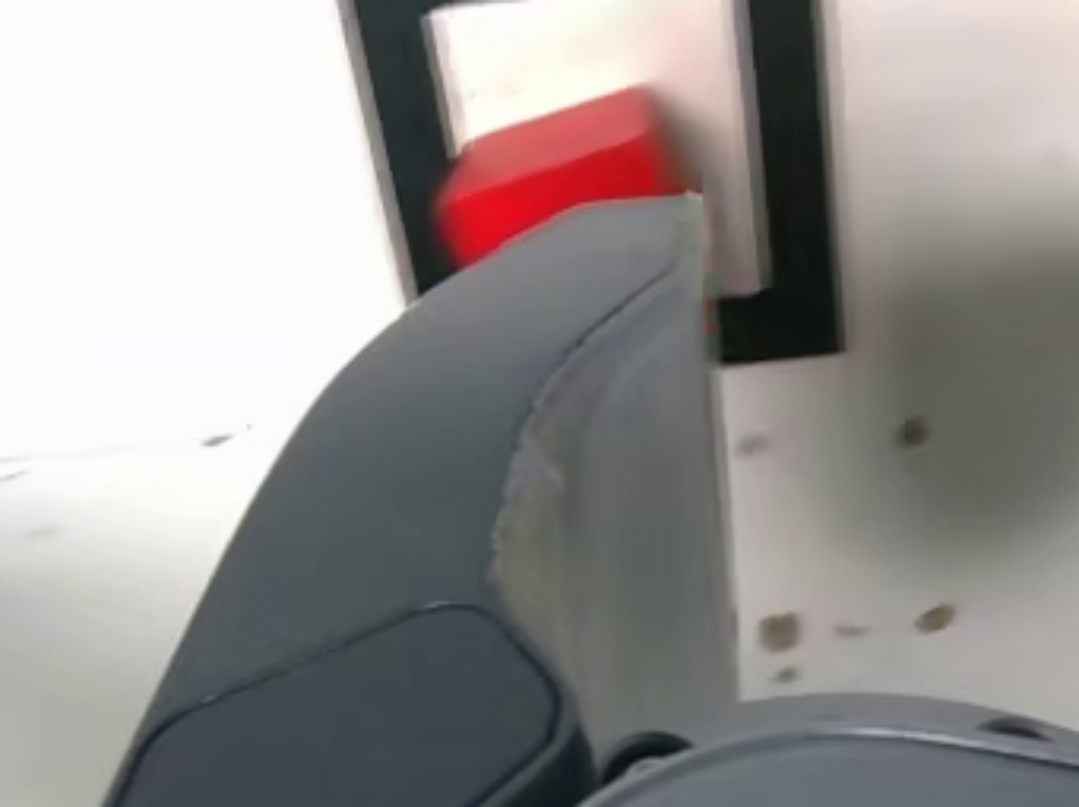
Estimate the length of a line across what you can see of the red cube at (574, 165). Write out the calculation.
Physical size ≈ 4.3 cm
Opposite edges: (437, 213), (661, 136)
Size in the image = √((661 - 437)² + (213 - 136)²) = 237 px
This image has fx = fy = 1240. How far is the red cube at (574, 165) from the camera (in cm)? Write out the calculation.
Depth = focal length · physical size / size in the image = 1240 · 4.3 / 237 = 22.5 cm
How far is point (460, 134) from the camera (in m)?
0.26
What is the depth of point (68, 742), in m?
0.33
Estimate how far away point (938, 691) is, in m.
0.33
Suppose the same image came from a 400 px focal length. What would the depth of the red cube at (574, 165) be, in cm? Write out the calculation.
Depth = focal length · physical size / size in the image = 400 · 4.3 / 237 = 7.3 cm
